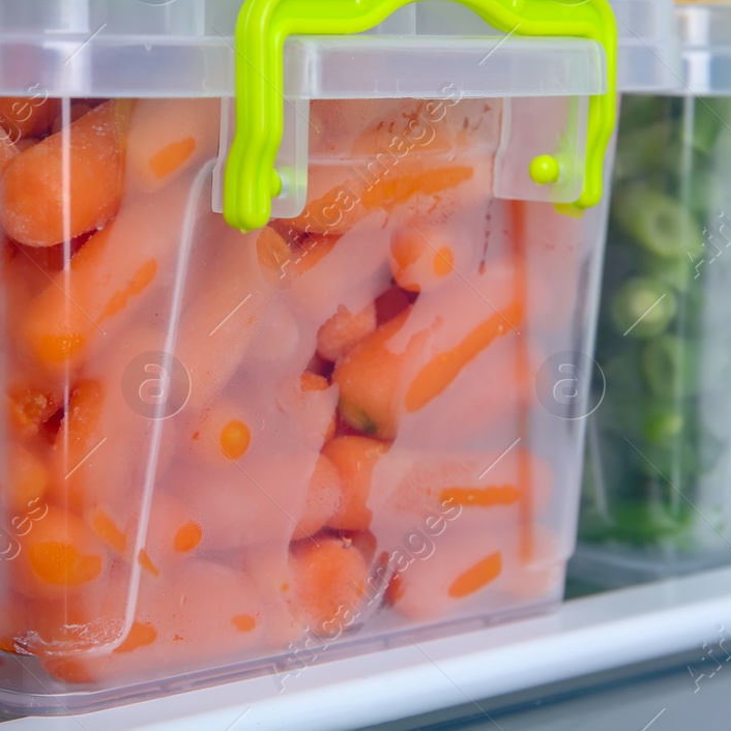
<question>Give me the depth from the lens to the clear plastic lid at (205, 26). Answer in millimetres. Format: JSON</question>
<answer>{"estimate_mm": 434}</answer>
